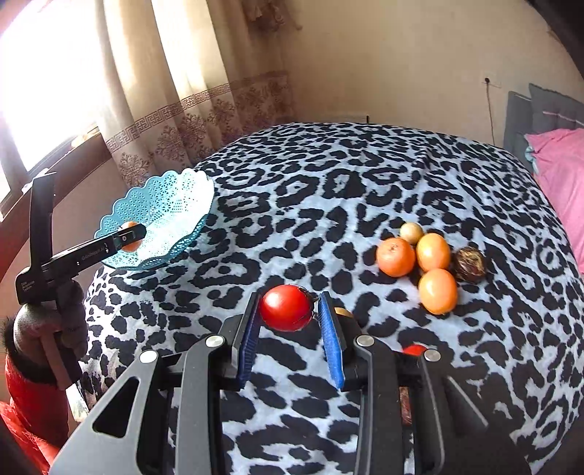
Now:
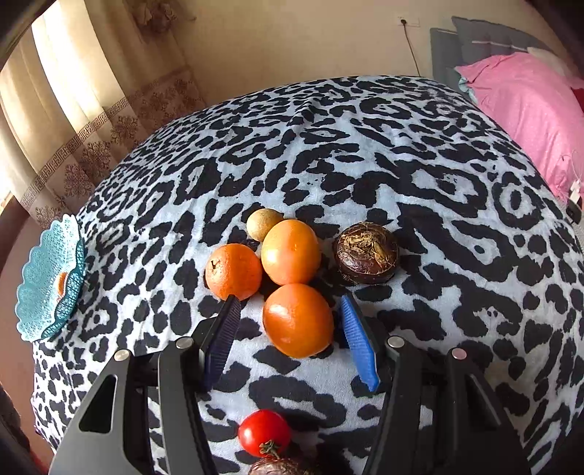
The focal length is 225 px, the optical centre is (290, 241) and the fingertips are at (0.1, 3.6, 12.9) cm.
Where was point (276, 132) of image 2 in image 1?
[404, 168]
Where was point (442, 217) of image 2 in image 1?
[506, 256]
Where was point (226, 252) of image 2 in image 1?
[400, 241]
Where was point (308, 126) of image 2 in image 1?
[428, 172]
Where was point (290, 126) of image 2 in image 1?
[415, 168]
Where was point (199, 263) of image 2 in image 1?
[358, 246]
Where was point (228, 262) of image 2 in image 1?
[404, 248]
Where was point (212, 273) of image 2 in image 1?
[388, 252]
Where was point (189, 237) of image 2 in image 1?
[344, 226]
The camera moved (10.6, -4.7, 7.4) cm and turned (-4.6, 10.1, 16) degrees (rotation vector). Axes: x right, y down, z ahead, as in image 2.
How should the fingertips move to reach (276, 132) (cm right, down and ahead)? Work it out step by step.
In image 1: (404, 168)
Lens distortion: too large to triangulate
Depth by eye ≈ 26.5 cm
Right of the camera ≈ -1.8 cm
Down from the camera ≈ -14.0 cm
From the fingertips = (right, down, depth) − fingertips = (-1.8, -14.0, 26.5) − (0.1, 3.6, 12.9) = (-1.9, -17.6, 13.6) cm
Is that point where the fingertips would close? no
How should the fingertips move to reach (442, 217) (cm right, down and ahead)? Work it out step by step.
In image 1: (506, 256)
Lens distortion: too large to triangulate
Depth by eye ≈ 14.5 cm
Right of the camera ≈ 11.8 cm
Down from the camera ≈ -1.9 cm
From the fingertips = (right, down, depth) − fingertips = (11.8, -1.9, 14.5) − (0.1, 3.6, 12.9) = (11.7, -5.5, 1.6) cm
Is that point where the fingertips would close? no
